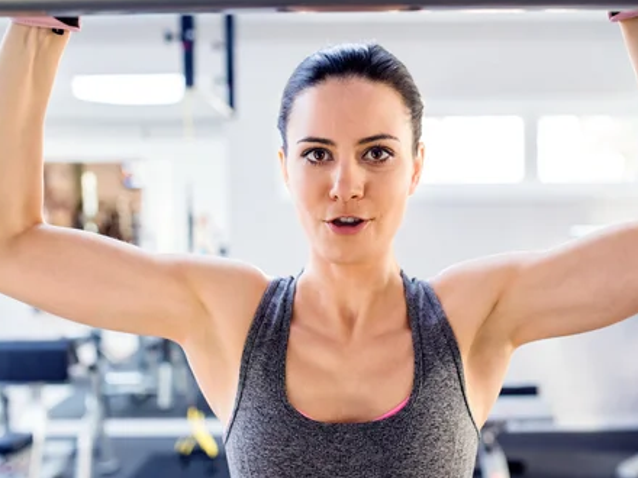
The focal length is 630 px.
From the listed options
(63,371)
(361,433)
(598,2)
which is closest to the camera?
(598,2)

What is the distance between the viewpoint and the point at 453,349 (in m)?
0.81

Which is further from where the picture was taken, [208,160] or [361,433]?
[208,160]

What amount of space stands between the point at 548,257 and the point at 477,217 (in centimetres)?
363

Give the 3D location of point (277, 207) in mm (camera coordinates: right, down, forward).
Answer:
(-281, -213, 4362)

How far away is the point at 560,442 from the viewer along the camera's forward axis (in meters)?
4.19

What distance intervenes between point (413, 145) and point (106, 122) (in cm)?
443

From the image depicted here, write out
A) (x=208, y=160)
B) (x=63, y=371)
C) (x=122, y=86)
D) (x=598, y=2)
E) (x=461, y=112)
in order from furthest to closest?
(x=208, y=160) > (x=461, y=112) > (x=63, y=371) > (x=122, y=86) > (x=598, y=2)

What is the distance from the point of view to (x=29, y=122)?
703mm

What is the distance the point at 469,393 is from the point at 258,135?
3.70 m

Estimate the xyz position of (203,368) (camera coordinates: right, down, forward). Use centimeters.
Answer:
(-16, 18, 87)

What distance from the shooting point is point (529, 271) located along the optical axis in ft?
2.66

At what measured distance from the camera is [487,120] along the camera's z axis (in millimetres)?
4265

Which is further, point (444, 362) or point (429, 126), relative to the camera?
point (429, 126)

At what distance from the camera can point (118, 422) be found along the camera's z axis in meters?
4.59

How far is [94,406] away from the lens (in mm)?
3781

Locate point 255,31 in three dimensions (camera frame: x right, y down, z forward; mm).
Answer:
(-414, -1377, 4255)

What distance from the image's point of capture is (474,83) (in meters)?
4.22

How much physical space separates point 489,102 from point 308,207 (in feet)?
12.3

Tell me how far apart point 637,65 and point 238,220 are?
3.83m

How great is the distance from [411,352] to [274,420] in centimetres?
20

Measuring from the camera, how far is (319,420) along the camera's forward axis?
0.78 m

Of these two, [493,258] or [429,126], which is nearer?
[493,258]
